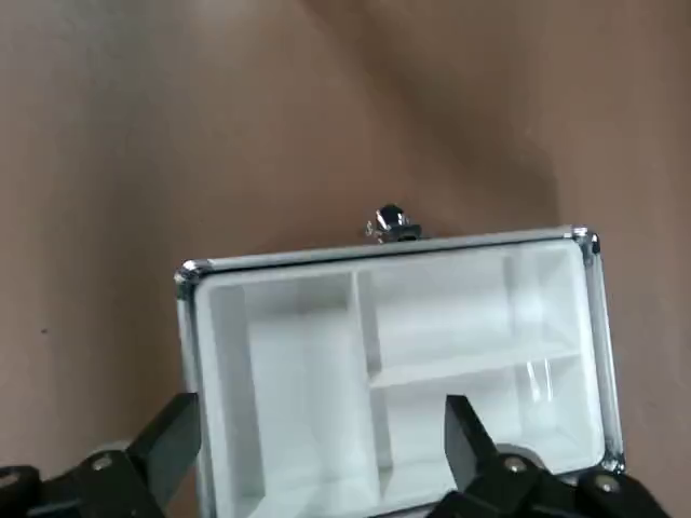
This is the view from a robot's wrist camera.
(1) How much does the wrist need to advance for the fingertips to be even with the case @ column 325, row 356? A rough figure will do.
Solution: 11 centimetres
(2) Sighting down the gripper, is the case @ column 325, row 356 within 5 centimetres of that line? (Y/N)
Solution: Y
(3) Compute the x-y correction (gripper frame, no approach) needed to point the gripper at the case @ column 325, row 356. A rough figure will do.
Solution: left 1 centimetre, down 2 centimetres
